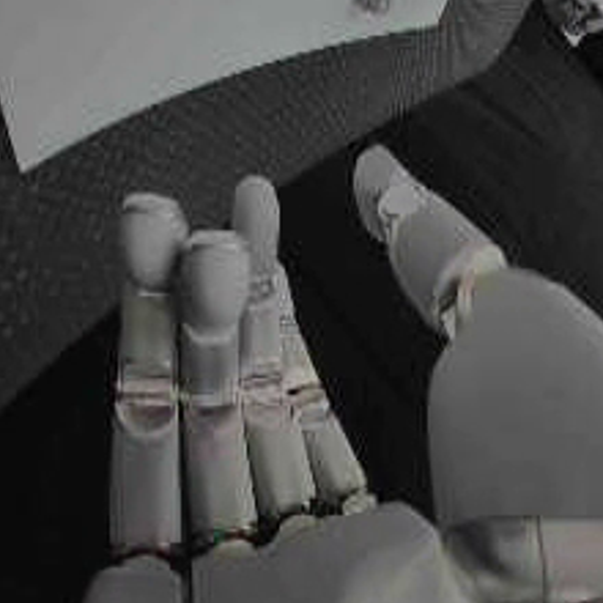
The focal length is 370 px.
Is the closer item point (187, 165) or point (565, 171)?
point (187, 165)

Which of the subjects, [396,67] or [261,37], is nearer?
[261,37]

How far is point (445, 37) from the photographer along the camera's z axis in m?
0.357

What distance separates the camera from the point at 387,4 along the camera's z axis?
208 millimetres

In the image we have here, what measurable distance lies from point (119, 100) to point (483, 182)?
40.26 inches

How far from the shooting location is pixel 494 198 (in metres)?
0.948

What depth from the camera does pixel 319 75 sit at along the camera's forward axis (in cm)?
26.1

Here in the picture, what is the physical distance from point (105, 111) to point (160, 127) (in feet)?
0.123

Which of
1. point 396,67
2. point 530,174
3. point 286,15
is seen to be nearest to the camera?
point 286,15

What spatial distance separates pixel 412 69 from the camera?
358 millimetres

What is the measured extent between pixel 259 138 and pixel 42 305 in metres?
0.169

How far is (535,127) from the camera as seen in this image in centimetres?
112.0

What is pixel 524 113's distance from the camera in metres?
1.127

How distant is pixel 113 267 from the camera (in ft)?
0.755

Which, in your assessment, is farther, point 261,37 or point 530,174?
point 530,174

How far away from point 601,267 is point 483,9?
3.413 ft

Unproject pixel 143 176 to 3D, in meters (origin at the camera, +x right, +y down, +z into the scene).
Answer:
(-0.093, -0.057, 0.206)

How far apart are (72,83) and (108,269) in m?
0.109

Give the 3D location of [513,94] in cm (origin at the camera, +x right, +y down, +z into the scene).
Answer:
(76.8, -62.9, 114.7)

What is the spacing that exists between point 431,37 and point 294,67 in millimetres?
194

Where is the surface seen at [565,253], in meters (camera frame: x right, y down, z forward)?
(0.821, -0.122, 0.964)

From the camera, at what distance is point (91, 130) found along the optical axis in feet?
0.528

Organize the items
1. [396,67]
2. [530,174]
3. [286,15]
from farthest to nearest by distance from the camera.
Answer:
[530,174], [396,67], [286,15]
